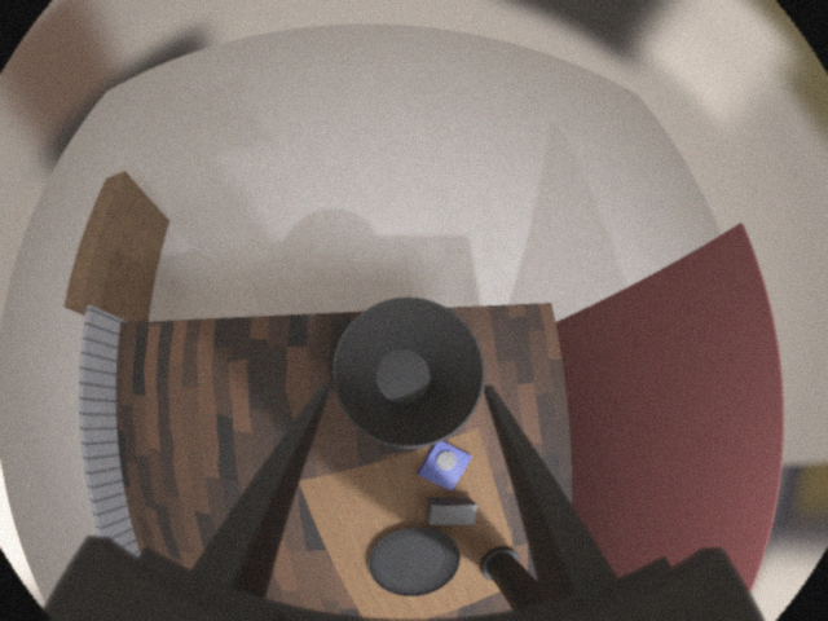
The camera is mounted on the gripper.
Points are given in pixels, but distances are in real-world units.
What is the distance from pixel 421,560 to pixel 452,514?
14.6 cm
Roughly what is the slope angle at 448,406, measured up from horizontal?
62°
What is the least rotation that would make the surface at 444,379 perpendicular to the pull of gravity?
62°
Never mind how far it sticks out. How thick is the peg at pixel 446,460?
3.9 cm
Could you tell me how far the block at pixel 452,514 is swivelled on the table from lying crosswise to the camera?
6°
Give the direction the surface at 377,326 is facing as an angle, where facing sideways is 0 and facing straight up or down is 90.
27°
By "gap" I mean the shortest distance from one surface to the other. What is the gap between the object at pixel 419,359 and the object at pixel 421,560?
21.3 cm
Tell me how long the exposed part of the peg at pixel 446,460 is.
0.6 cm
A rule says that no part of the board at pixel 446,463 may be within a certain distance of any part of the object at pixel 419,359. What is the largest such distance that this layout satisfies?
7.1 cm
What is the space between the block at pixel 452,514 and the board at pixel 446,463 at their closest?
2.0 cm
